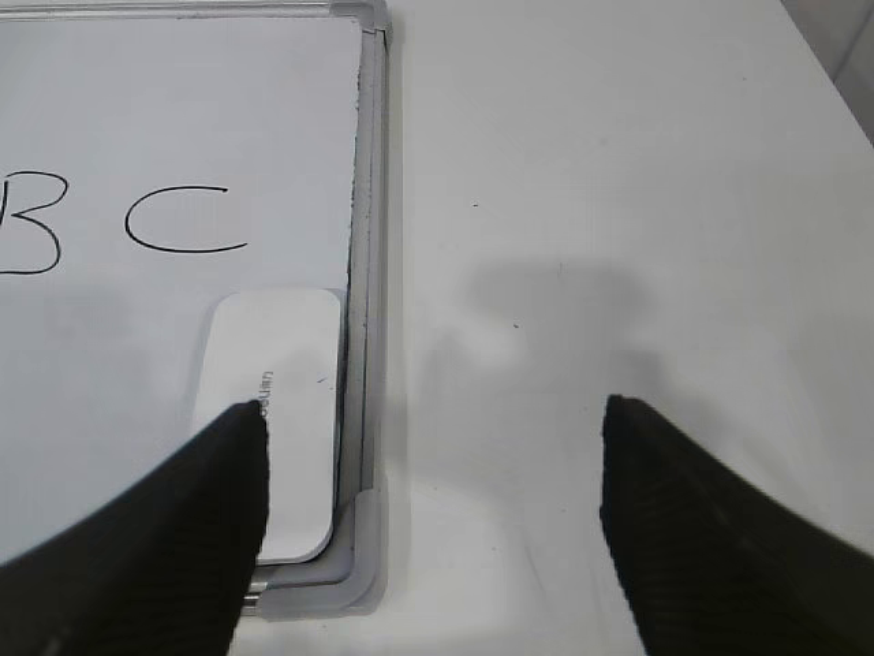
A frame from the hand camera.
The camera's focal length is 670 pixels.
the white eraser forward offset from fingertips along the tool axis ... 18.3 cm
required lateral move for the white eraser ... left
